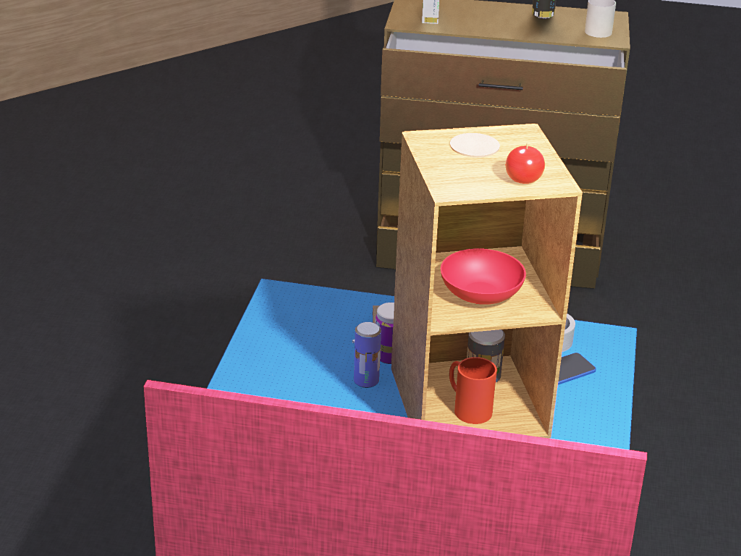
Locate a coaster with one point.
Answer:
(475, 145)

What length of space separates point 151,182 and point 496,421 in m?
2.80

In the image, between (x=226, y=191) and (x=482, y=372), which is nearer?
(x=482, y=372)

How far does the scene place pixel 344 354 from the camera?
116.41 inches

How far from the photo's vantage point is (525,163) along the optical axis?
2.42 meters

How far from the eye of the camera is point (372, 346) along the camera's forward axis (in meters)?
2.80

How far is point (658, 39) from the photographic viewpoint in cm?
661.3

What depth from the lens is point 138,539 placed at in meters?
3.63

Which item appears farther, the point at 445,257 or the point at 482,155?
the point at 445,257

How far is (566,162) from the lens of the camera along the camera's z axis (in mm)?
4557

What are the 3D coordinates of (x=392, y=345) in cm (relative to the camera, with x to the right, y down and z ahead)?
(4.6, 14.1, 288.1)

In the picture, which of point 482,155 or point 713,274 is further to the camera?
point 713,274

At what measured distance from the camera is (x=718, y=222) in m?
5.14

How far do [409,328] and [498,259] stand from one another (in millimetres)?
220

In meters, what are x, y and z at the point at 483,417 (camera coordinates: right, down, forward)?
(0.224, 0.277, 2.752)

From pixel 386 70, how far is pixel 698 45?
2.74 metres

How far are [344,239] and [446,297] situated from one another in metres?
2.33

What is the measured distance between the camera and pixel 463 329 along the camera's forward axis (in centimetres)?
255.3

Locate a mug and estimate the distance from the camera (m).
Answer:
(474, 389), 2.711 m
